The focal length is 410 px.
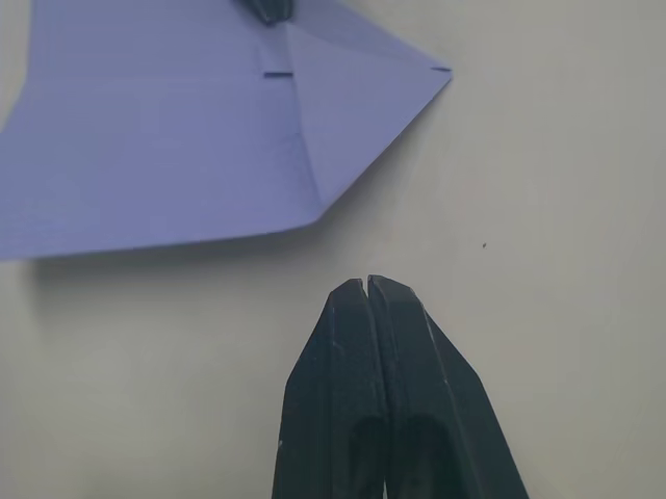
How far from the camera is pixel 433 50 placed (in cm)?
16.0

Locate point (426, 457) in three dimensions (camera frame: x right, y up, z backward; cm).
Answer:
(1.3, -3.0, -5.7)

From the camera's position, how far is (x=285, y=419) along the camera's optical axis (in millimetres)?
60

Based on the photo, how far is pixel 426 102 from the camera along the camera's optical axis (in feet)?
0.497

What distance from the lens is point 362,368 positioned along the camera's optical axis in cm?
6.3

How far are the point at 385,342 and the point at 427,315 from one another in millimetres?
12

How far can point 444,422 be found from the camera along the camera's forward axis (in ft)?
0.182

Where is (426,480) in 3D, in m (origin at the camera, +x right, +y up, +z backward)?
(0.013, -0.034, -0.058)

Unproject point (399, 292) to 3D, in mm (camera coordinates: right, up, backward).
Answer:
(13, -9, -80)

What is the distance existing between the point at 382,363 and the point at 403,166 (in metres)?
0.088

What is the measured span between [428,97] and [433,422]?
0.420 feet

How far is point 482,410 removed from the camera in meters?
0.061

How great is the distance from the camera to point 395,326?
6.9 centimetres

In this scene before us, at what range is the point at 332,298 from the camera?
0.082 meters

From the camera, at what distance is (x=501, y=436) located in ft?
0.193

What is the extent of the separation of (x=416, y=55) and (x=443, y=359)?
134mm
